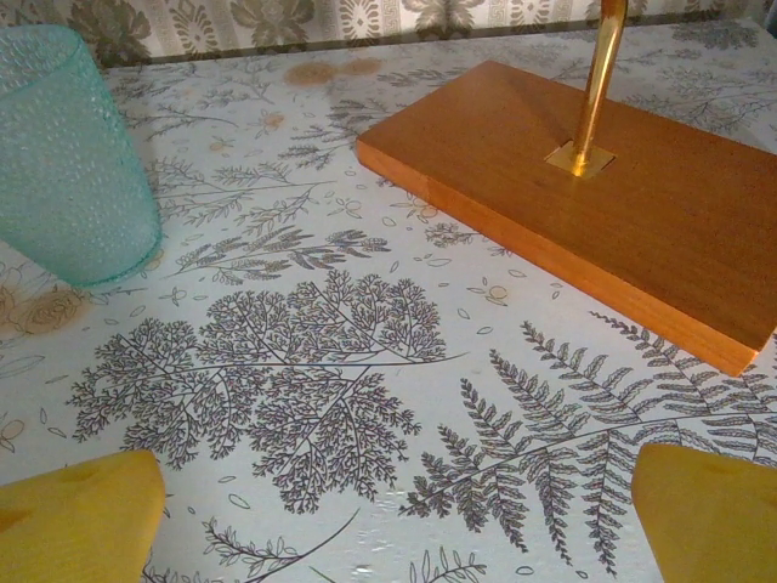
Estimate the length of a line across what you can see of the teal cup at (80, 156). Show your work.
True size ~ 11.1 cm
Endpoints: (80, 38), (80, 287)
Size in pixels = 287 - 38 = 249 px
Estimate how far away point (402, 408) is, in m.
0.179
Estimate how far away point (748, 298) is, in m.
0.176
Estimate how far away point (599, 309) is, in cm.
20.1
